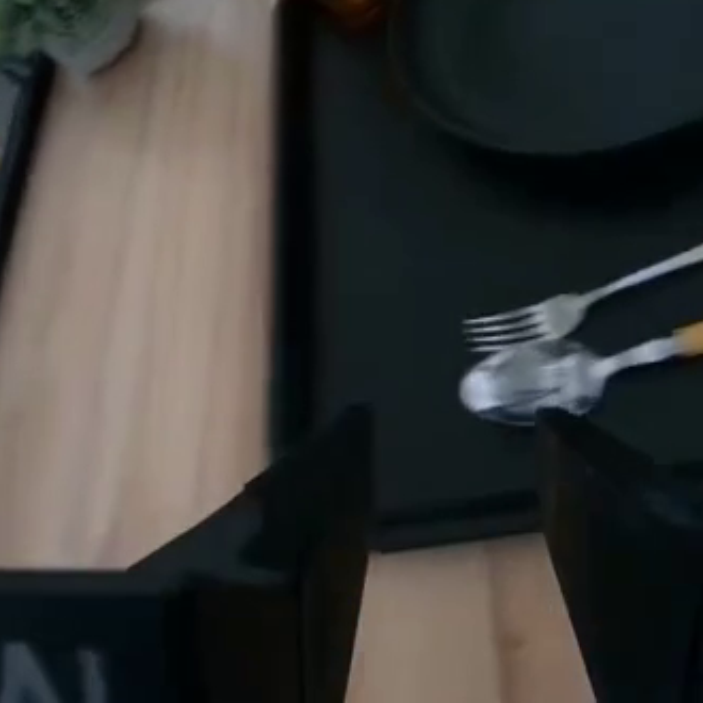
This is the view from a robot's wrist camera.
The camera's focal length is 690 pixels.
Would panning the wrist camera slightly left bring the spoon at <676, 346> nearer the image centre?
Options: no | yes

no

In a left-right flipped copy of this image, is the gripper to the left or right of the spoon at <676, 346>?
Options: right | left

right

